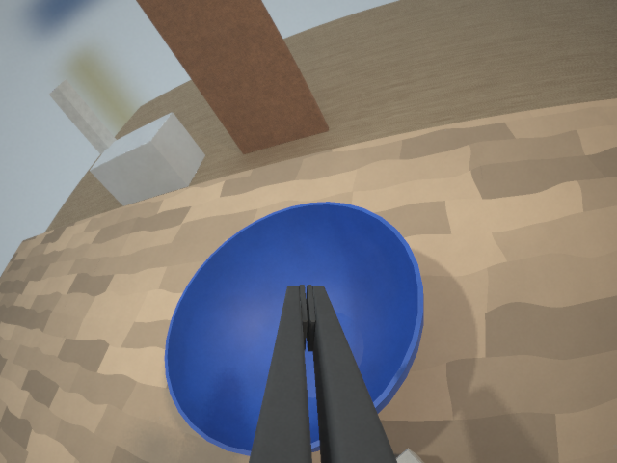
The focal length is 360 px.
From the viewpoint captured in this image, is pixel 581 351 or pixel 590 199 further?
pixel 590 199

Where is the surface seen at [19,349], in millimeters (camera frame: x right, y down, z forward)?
(-540, 226, 502)

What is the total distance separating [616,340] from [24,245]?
128.9cm

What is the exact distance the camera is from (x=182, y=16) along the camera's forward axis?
1.73 m

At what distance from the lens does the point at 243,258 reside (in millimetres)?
315

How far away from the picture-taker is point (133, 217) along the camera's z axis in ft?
1.98

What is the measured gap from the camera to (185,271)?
43.4cm

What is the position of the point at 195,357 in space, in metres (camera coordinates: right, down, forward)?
(-0.090, 0.102, 0.270)

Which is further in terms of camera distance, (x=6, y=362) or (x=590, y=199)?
(x=6, y=362)

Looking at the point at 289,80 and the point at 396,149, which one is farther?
the point at 289,80

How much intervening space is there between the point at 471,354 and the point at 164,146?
2.53 m

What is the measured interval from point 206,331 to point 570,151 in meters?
0.39

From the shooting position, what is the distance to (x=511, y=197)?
0.30 m

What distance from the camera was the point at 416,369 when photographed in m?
0.24

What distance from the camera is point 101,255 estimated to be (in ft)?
1.87

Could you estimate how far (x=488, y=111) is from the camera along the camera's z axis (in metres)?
1.74

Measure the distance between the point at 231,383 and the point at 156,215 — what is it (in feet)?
1.25

